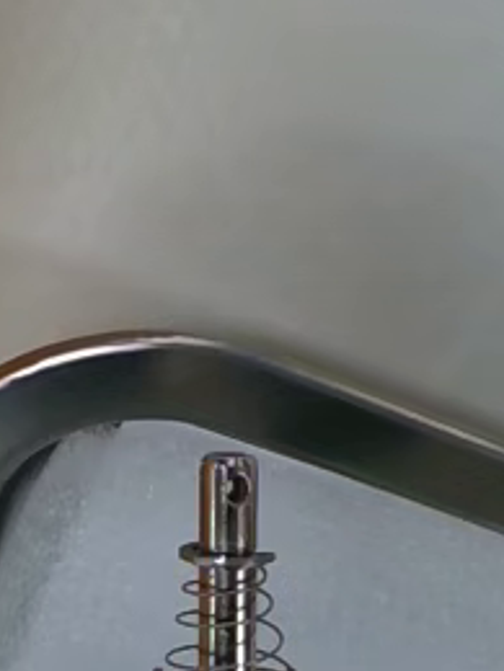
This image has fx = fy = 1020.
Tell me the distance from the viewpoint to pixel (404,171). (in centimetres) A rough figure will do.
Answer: approx. 15 cm
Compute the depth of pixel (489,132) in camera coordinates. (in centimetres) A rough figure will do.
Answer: approx. 15 cm
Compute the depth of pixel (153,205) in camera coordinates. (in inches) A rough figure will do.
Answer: approx. 6 in
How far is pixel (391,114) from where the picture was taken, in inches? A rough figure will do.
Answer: approx. 6 in
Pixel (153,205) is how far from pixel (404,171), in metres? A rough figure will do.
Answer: approx. 0.04 m
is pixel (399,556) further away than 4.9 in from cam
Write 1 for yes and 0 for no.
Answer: 1
